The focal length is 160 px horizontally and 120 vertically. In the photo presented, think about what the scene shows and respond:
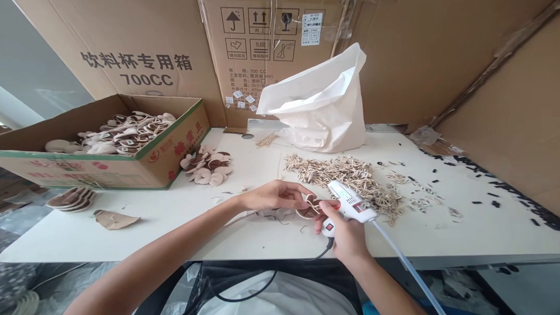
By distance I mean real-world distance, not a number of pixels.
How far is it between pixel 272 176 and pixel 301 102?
0.290 m

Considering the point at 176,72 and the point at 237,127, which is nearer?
the point at 176,72

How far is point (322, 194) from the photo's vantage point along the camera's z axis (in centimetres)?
45.9

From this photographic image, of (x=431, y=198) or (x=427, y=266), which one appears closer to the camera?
(x=431, y=198)

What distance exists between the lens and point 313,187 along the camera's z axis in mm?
470

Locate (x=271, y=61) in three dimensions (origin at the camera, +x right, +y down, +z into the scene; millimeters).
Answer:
(-28, -395, 498)

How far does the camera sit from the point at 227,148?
1.934 feet

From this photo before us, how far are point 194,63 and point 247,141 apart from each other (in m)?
0.371

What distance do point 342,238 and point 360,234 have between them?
3.9 centimetres

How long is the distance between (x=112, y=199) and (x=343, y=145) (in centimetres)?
69.3

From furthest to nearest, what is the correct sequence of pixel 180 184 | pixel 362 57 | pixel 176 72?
pixel 176 72 → pixel 180 184 → pixel 362 57

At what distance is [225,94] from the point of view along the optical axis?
1.951ft

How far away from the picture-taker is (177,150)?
17.43 inches

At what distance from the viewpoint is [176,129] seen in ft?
1.397

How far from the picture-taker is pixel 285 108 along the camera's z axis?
480 mm

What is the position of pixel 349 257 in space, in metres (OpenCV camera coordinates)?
(0.118, 0.226, 0.292)

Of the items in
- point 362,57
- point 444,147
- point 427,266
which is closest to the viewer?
point 362,57

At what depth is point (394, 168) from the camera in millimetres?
570

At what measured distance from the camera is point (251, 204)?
315 millimetres

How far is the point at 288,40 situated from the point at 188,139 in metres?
0.478

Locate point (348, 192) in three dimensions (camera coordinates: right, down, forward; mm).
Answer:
(136, 92, 336)

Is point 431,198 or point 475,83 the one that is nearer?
point 431,198

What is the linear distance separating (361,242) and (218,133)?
2.095 ft
